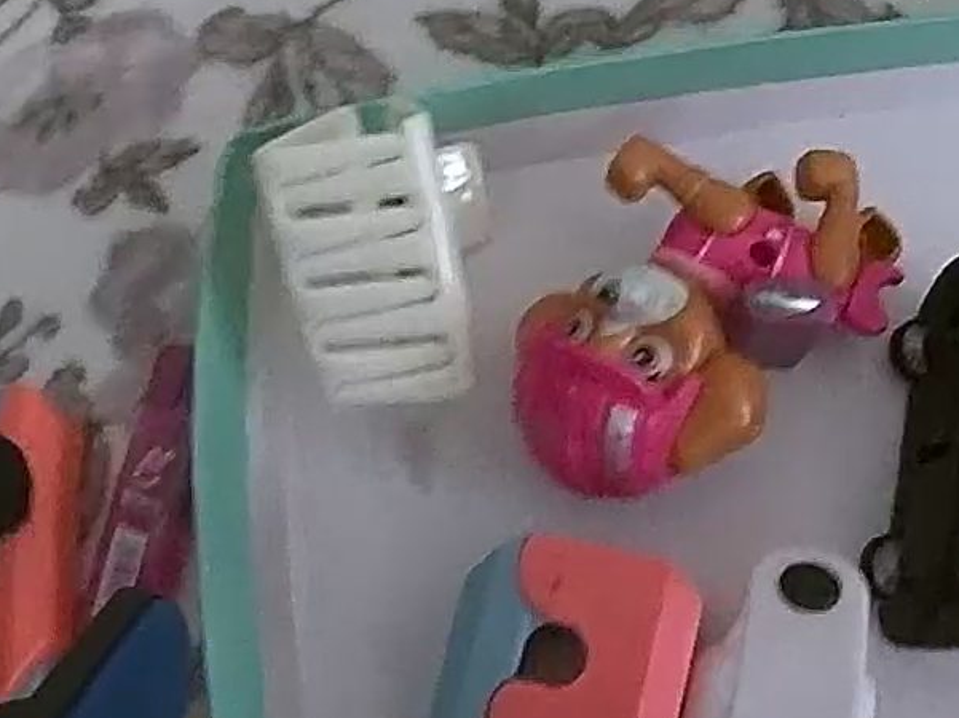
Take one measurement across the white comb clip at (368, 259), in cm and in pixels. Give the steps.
True size ≈ 3.2 cm
Opposite edges: (285, 280), (463, 236)
Size in pixels = √((463 - 285)² + (280 - 236)²) = 183 px
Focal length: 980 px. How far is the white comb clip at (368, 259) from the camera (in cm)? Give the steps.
Depth = focal length × true size / size in pixels = 980 × 3.2 / 183 = 17.1 cm
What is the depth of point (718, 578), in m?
0.18
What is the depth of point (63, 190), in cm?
22.7
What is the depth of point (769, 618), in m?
0.14
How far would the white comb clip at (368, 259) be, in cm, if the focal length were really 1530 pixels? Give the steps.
Depth = focal length × true size / size in pixels = 1530 × 3.2 / 183 = 26.8 cm
